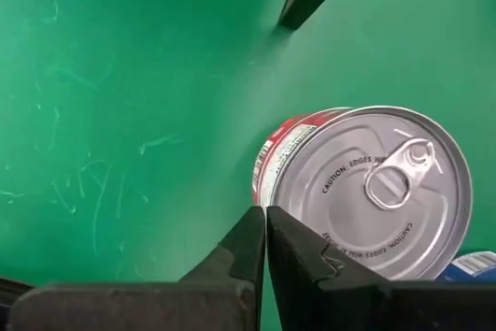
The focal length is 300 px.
Prompt: Which of the blue-labelled can or the silver pull-tab lid is the shorter distance from the camera?
Response: The silver pull-tab lid is the nearer one.

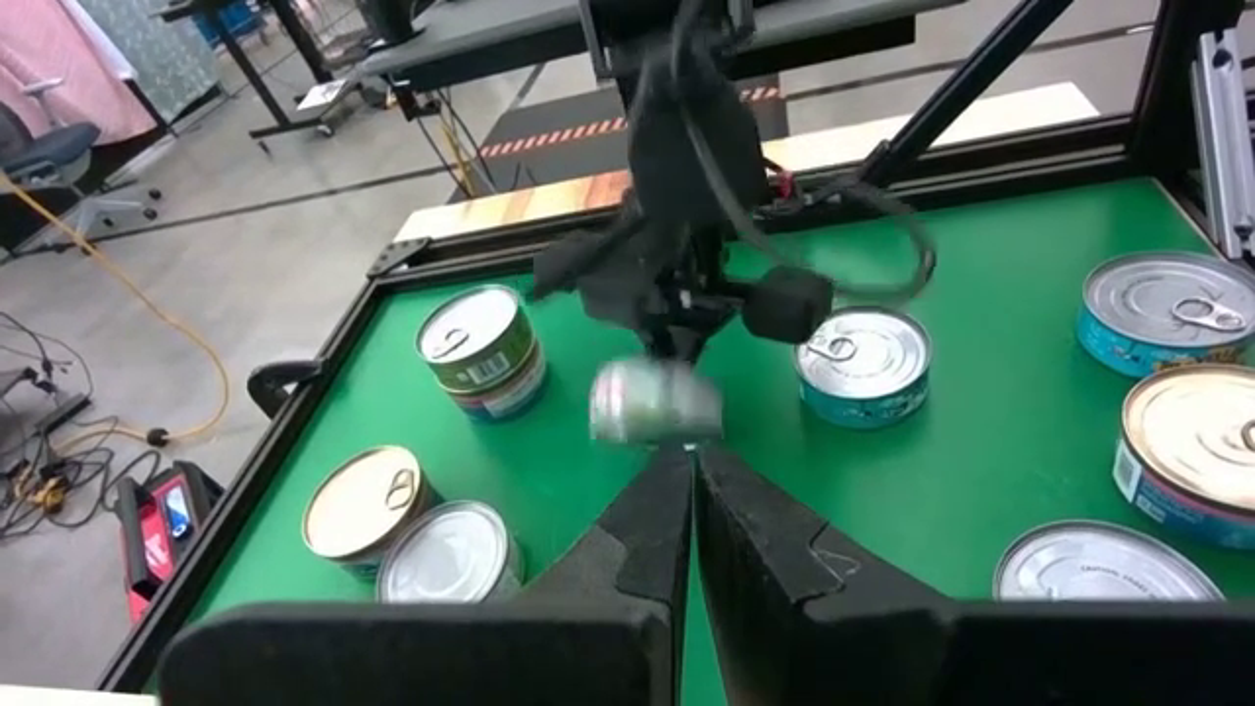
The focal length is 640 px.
Prompt: Which of the tin near (1083,559) or the blue-labelled can near (865,355) is the shorter distance from the camera?
Response: The tin is the nearer one.

